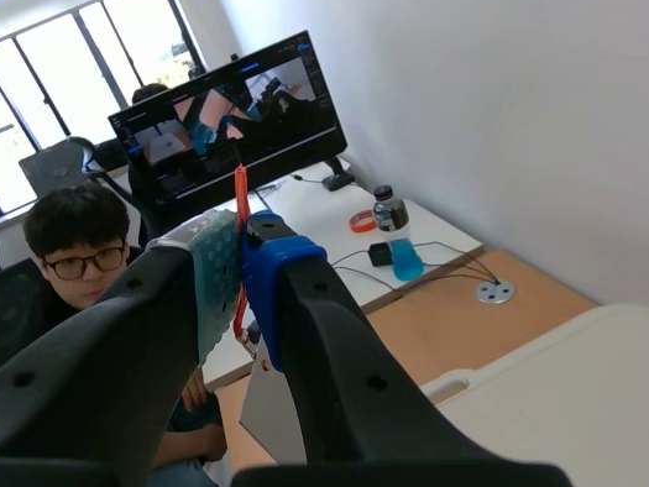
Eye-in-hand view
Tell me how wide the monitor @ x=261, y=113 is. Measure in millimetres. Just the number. 362
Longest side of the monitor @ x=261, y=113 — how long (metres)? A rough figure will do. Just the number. 0.60
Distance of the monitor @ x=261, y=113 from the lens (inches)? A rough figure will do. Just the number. 56
